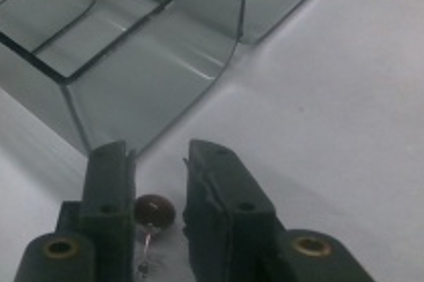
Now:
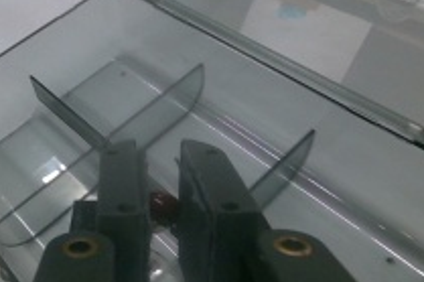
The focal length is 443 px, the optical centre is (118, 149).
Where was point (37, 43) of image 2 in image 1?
out of view
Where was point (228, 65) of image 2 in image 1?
out of view
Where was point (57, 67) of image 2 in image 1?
out of view
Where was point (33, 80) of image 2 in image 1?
out of view
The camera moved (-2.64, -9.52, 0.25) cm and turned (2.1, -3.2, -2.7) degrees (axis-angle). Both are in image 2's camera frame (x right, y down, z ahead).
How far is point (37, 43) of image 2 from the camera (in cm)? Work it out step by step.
In image 1: out of view, so can't triangulate
Depth by eye ≈ 20.8 cm
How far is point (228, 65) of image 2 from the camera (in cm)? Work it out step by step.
In image 1: out of view, so can't triangulate
Depth by eye ≈ 19.3 cm
